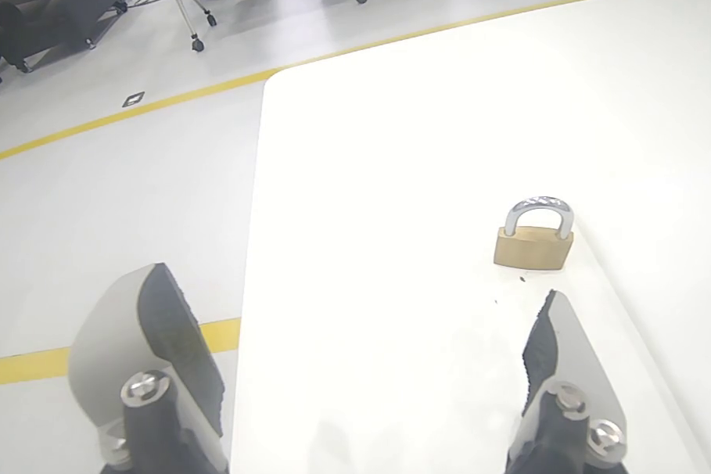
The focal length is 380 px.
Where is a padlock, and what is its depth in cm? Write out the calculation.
Location: (534, 236)
Edges: (500, 227), (574, 238)
Apparent size = √((574 − 500)² + (238 − 227)²) = 75 px
Actual size ≈ 4.6 cm
Depth = focal length × actual size ÷ apparent size = 380 × 4.6 ÷ 75 = 23.3 cm
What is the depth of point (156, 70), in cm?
224.0
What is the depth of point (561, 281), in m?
0.247
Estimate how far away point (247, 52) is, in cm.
210.7
